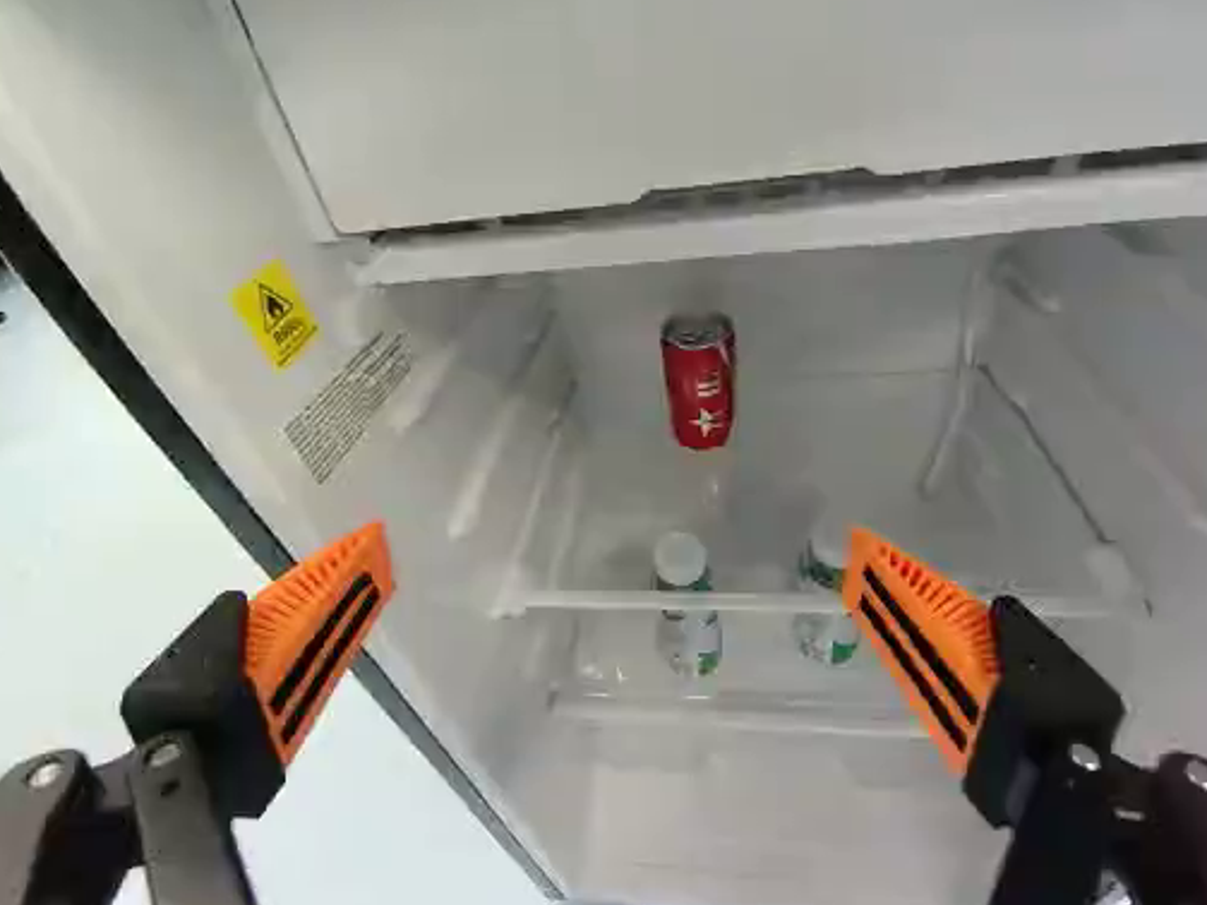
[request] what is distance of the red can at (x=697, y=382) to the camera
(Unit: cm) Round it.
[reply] about 44 cm
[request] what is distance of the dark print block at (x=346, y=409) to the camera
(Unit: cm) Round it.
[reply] about 25 cm
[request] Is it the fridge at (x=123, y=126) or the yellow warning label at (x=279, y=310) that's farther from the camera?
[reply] the yellow warning label
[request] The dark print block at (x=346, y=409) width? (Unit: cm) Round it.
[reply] about 3 cm
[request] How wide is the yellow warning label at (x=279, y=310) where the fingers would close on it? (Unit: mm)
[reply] about 23 mm
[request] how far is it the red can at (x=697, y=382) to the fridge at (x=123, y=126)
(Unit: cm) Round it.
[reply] about 35 cm
